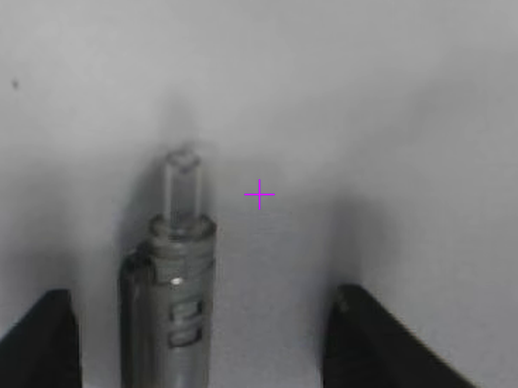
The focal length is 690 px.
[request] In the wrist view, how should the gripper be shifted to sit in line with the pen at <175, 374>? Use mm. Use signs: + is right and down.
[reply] -4, 6
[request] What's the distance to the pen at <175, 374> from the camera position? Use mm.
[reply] 115
